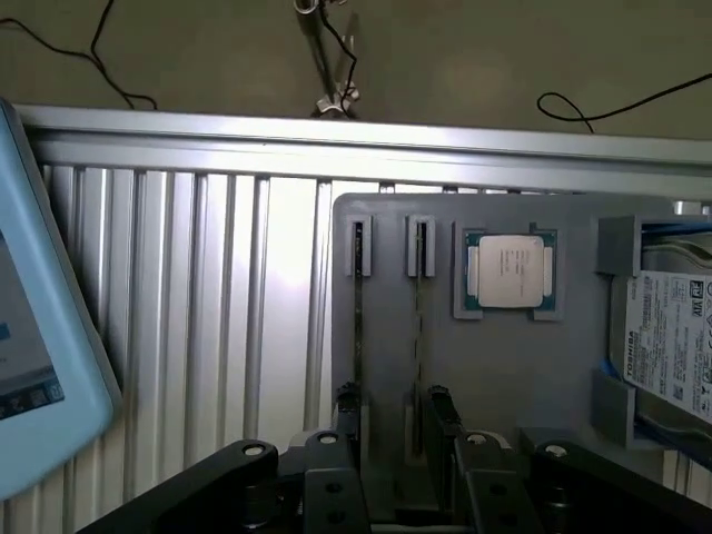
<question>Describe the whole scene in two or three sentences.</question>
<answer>A gray fixture holding computer parts sits on a ribbed metal surface, with black gripper fingers reaching in from the bottom edge. A light blue device with a screen is partly visible on the left. Beyond the metal edge, some thin black cables lie on the floor.</answer>
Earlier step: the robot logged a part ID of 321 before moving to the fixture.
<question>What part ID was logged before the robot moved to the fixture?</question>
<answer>Part ID 321</answer>
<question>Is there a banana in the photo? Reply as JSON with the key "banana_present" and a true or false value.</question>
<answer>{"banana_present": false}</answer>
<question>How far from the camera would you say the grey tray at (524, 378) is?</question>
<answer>Approximately 26.5cm.</answer>
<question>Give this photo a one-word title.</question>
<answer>Hardware</answer>
